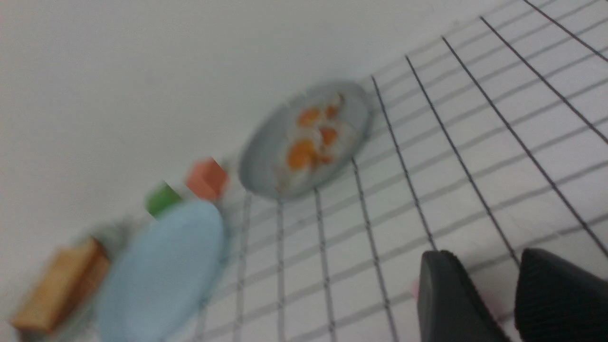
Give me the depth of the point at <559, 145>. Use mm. Close to 338 millimetres.
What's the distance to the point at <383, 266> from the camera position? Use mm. 357 millimetres or so.
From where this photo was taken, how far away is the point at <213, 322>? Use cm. Roughly 43.3 centimetres.
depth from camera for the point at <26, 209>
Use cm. The depth is 71.6 centimetres.
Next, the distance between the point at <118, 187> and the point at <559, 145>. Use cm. Roughly 61.6 centimetres.
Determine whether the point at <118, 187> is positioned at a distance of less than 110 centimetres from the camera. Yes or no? Yes.
